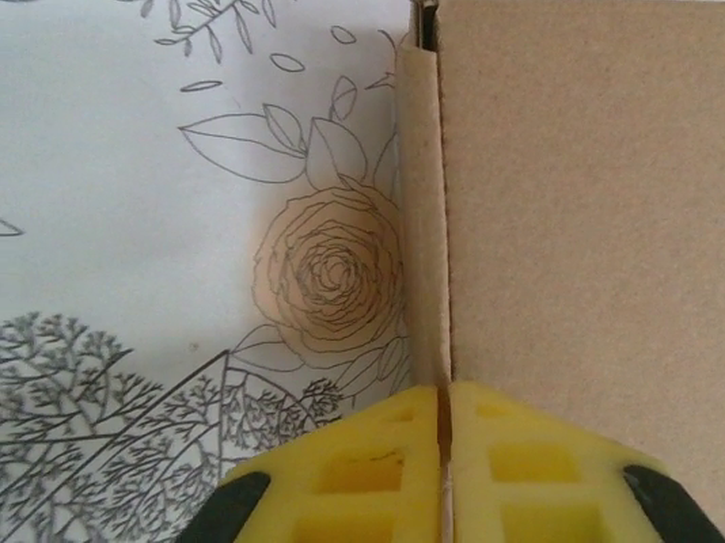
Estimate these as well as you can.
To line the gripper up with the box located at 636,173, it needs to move 0.040 meters right.
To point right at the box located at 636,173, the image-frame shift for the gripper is up.
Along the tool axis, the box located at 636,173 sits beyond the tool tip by 0.034 meters.
